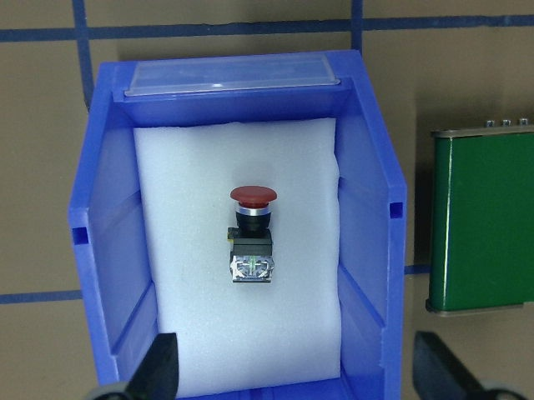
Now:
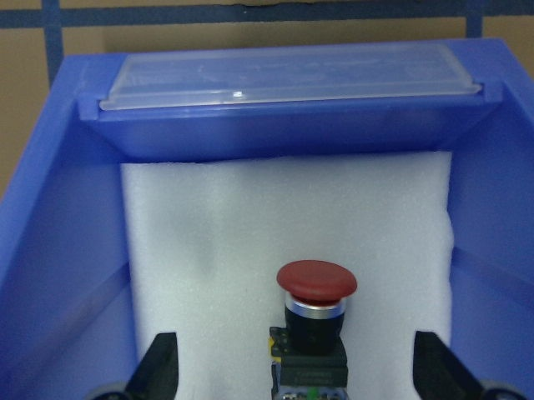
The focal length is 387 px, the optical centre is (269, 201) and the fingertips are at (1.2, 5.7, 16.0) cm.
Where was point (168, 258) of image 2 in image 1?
[164, 187]
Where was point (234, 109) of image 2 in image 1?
[201, 95]
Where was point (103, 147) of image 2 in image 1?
[124, 117]
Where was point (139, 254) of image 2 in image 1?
[147, 184]
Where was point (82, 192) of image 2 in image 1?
[115, 144]
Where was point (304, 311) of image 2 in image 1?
[246, 212]
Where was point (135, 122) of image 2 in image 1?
[144, 102]
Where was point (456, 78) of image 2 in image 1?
[327, 76]
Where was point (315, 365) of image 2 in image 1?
[253, 243]
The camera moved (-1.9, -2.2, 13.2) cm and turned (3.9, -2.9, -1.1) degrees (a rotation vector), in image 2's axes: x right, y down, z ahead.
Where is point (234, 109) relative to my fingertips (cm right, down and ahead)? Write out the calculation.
Same point in image 1: (201, 95)
Lens distortion: small, but the parallax is too slight for a reliable depth
Estimated depth ≈ 16.1 cm
Right of the camera = (x - centre x) · depth / focal length = (234 - 269) · 16.1 / 387 = -1.5 cm
Down from the camera = (y - centre y) · depth / focal length = (109 - 201) · 16.1 / 387 = -3.8 cm
From the fingertips = (right, down, depth) - fingertips = (-1.5, -3.8, 16.1) - (1.2, 5.7, 16.0) = (-2.7, -9.5, 0.1) cm
Would the fingertips close on that exact spot? no
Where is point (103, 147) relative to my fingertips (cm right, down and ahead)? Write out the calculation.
Same point in image 1: (124, 117)
Lens distortion: small
Without the rotation = (124, 117) rotated by (-3.9, 2.9, 1.1) degrees = (149, 143)
Shift in x = 149 - 103 = 46 px
Pixels from centre = 149 - 269 = -120 px
Depth = (focal length · move right - pixels from centre · move ahead) / shift = (387 · (-1.9) - (-120) · 13.2) / 46 = (-735.3 - (-1584)) / 46 = 848.7 / 46 = 18.4 cm
Right of the camera = (x - centre x) · depth / focal length = (103 - 269) · 18.4 / 387 = -7.9 cm
Down from the camera = (y - centre y) · depth / focal length = (147 - 201) · 18.4 / 387 = -2.6 cm
From the fingertips = (right, down, depth) - fingertips = (-7.9, -2.6, 18.4) - (1.2, 5.7, 16.0) = (-9.1, -8.3, 2.4) cm
Would the fingertips close on that exact spot? no
